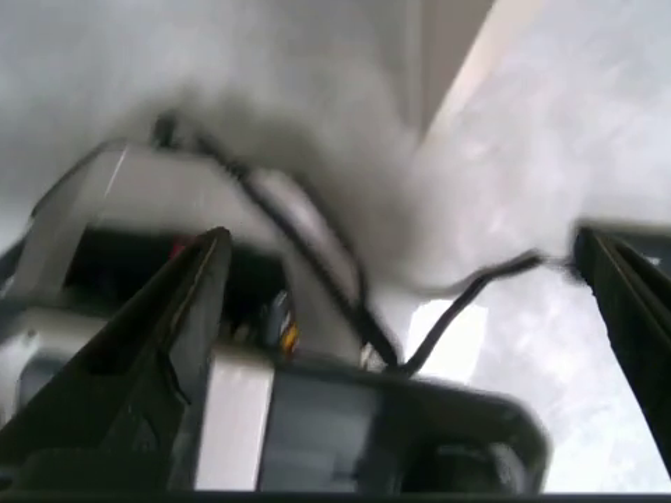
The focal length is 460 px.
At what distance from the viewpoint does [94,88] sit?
88.4 cm

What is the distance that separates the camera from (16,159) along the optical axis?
92.5cm

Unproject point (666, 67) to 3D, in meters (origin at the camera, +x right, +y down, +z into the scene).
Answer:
(0.573, -0.320, 0.746)

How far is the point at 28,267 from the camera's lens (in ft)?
2.101

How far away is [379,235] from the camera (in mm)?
859

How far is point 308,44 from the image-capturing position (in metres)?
0.823

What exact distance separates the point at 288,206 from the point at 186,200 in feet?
0.427

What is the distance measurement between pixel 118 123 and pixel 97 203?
1.124 feet

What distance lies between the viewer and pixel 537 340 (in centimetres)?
83.9

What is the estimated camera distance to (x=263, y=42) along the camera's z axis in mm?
833

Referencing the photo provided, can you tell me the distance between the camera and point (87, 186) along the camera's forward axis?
60.8 centimetres

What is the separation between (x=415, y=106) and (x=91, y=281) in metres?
0.576

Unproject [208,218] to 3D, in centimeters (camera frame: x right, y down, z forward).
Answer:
(-15.9, -4.2, 59.7)

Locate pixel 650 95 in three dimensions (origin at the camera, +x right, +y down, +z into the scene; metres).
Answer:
(0.551, -0.273, 0.755)

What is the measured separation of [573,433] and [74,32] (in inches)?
47.84

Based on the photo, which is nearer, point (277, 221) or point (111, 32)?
point (277, 221)

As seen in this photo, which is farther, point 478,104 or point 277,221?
point 478,104

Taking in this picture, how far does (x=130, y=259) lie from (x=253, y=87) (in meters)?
0.401

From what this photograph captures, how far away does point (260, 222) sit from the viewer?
0.598m

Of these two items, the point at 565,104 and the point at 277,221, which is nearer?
the point at 277,221

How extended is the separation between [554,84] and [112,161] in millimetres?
709
